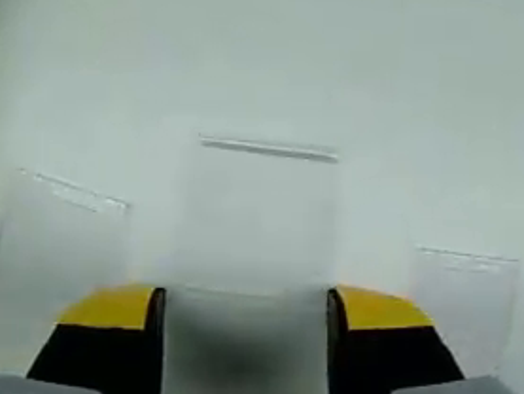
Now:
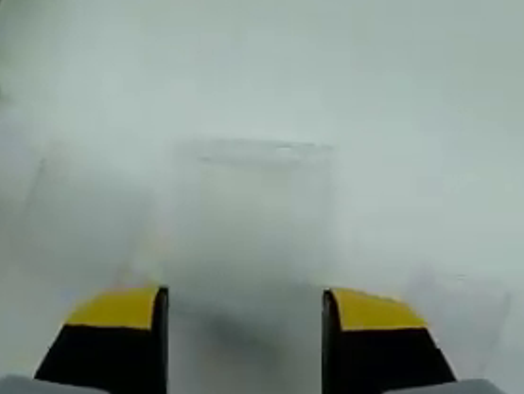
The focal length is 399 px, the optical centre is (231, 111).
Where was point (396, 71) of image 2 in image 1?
[365, 62]
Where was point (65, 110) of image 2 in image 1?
[27, 140]
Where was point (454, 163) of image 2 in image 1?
[439, 147]
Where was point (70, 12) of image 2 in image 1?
[26, 39]
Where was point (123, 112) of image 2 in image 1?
[89, 135]
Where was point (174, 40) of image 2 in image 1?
[135, 56]
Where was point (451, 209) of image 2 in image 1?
[443, 193]
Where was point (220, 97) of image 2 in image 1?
[188, 109]
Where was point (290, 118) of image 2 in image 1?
[264, 122]
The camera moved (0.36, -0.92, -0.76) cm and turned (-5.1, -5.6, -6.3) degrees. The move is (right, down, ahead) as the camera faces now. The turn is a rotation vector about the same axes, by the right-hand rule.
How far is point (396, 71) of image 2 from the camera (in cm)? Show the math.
In image 1: (365, 62)
Lens distortion: too large to triangulate
Depth: about 14.7 cm
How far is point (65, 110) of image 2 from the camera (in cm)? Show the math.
In image 1: (27, 140)
Lens distortion: too large to triangulate
Depth: about 15.5 cm
